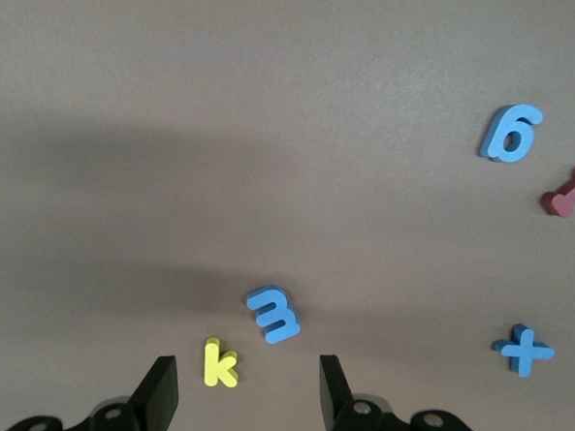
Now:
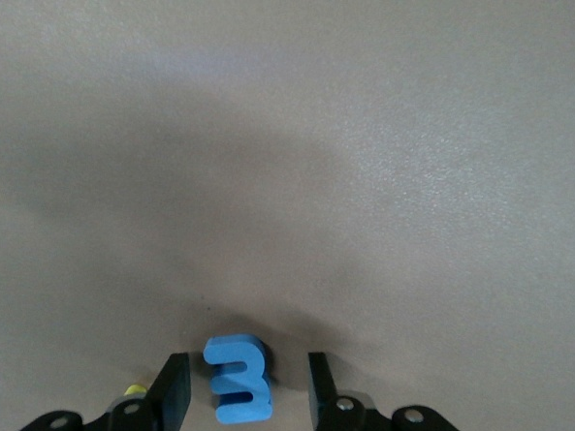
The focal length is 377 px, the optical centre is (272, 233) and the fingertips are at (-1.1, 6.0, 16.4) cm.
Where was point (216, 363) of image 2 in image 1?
[256, 308]
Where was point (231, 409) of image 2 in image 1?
[273, 333]
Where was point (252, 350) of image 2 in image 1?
[277, 294]
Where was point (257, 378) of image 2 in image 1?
[284, 310]
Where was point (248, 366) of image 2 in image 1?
[276, 304]
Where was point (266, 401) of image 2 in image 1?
[294, 322]
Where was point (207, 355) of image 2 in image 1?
[249, 305]
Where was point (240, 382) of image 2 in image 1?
[275, 315]
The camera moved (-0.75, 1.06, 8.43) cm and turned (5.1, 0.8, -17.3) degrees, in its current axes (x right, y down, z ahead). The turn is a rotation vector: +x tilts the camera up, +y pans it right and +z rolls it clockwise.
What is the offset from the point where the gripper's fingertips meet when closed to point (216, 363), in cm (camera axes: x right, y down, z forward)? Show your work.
Match in image 1: (256, 308)
Lens distortion: small
With the camera's turn undone = (256, 308) rotated by (-5.1, -0.8, 17.3) degrees = (223, 334)
Shift in y = 334 - 363 = -29 px
Pixels from centre = 334 - 233 = 101 px
Depth = (focal length × move down - pixels from centre × move ahead) / shift = (377 × 1.06 - 101 × 8.43) / (-29) = (399.62 - 851.43) / (-29) = -451.81 / (-29) = 15.6 cm
Right of the camera = (x - centre x) × depth / focal length = (216 - 272) × 15.6 / 377 = -2.3 cm
Down from the camera = (y - centre y) × depth / focal length = (363 - 233) × 15.6 / 377 = 5.4 cm
From the fingertips = (right, down, depth) - fingertips = (-2.3, 5.4, 15.6) - (-1.1, 6.0, 16.4) = (-1.2, -0.6, -0.8) cm
Would closing now pinch that exact spot? yes
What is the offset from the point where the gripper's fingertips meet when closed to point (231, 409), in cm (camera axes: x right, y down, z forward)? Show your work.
Match in image 1: (273, 333)
Lens distortion: small
With the camera's turn undone = (273, 333) rotated by (-5.1, -0.8, 17.3) degrees = (232, 364)
Shift in y = 364 - 409 = -45 px
Pixels from centre = 364 - 233 = 131 px
Depth = (focal length × move down - pixels from centre × move ahead) / shift = (377 × 1.06 - 131 × 8.43) / (-45) = (399.62 - 1104.33) / (-45) = -704.71 / (-45) = 15.7 cm
Right of the camera = (x - centre x) × depth / focal length = (231 - 272) × 15.7 / 377 = -1.7 cm
Down from the camera = (y - centre y) × depth / focal length = (409 - 233) × 15.7 / 377 = 7.3 cm
From the fingertips = (right, down, depth) - fingertips = (-1.7, 7.3, 15.7) - (-1.1, 6.0, 16.4) = (-0.6, 1.3, -0.7) cm
Would closing now pinch that exact spot? maybe
